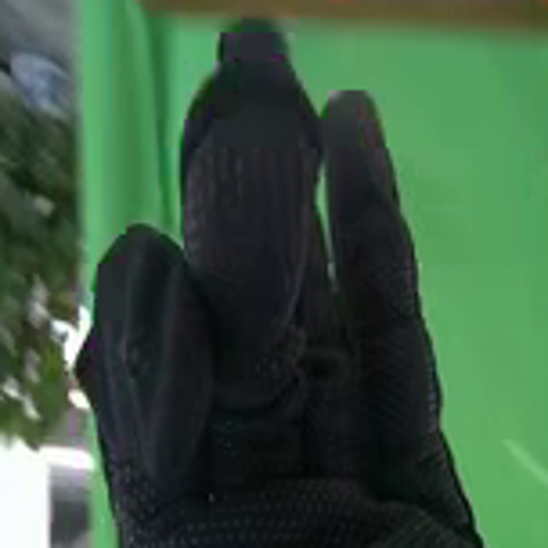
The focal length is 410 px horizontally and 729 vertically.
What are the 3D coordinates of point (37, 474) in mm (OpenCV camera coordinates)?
(-1732, 832, 3061)

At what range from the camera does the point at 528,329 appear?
108.5 cm

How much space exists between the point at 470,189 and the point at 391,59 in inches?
11.83

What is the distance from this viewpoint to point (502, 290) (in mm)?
1094

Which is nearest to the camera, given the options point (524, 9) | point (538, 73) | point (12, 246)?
point (524, 9)

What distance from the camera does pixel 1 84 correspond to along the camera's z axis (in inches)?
108.08

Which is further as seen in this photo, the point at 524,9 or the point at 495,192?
the point at 495,192

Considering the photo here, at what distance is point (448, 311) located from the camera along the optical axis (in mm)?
1107

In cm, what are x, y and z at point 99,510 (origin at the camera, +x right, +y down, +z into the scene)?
(-53.5, 40.9, 126.2)

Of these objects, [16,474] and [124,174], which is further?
[16,474]

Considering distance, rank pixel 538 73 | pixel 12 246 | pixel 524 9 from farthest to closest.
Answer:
pixel 12 246 → pixel 538 73 → pixel 524 9

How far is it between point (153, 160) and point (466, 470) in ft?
3.488

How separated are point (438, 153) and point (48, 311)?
2524 mm

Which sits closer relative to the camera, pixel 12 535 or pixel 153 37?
pixel 153 37

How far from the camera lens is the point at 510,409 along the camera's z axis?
1.085 metres

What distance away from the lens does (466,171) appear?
3.638ft

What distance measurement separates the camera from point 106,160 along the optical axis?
1.269 metres

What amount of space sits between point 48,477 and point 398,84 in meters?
3.248

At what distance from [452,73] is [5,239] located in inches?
97.98

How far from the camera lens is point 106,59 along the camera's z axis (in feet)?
4.156

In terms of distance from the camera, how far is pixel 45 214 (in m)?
2.582

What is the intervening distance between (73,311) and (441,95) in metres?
2.474

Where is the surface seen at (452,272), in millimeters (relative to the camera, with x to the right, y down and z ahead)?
(501, -3, 1109)
